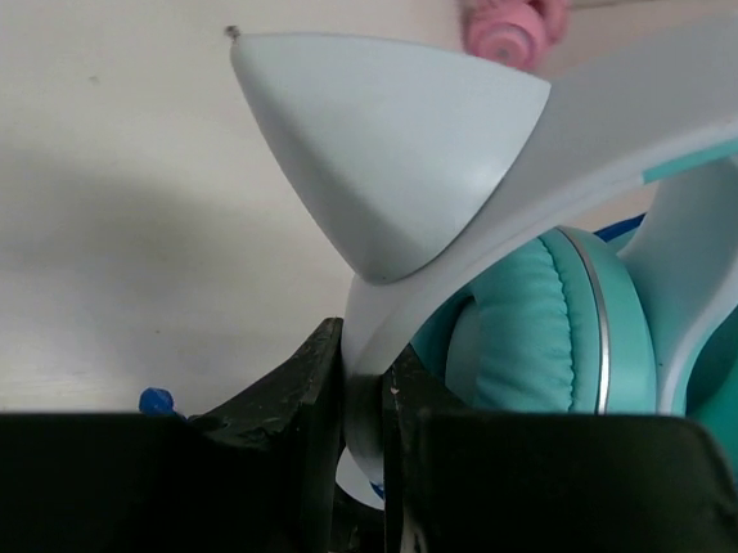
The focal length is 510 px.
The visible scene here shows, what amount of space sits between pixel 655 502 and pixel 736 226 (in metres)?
0.072

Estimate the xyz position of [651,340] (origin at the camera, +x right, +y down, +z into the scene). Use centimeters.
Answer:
(5.7, 1.3, 10.0)

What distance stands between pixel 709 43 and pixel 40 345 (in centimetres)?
40.9

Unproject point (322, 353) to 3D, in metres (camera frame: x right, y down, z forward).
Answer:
(-0.011, 0.018, 0.117)

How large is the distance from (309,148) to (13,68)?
13.08 inches

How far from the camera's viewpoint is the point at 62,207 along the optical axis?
1.156 ft

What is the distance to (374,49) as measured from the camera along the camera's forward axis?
8.3 centimetres

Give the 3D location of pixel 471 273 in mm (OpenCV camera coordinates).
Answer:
(17, -1, 83)

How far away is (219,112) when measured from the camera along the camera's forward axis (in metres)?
0.432

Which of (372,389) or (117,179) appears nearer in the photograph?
(372,389)

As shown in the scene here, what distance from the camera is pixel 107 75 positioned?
0.359 metres

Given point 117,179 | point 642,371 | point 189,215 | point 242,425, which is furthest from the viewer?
point 189,215

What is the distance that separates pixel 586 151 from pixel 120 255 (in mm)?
387

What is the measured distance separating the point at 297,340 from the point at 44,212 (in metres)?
0.281

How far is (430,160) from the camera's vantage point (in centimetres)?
8.0

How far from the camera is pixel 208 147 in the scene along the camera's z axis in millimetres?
432

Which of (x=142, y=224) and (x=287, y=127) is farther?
(x=142, y=224)

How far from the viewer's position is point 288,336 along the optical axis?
548 millimetres

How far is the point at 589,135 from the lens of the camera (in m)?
0.074

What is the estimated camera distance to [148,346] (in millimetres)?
423

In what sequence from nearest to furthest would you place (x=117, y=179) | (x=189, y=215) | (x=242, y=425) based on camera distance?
(x=242, y=425)
(x=117, y=179)
(x=189, y=215)

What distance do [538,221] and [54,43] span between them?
0.371m

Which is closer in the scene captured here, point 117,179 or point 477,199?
point 477,199
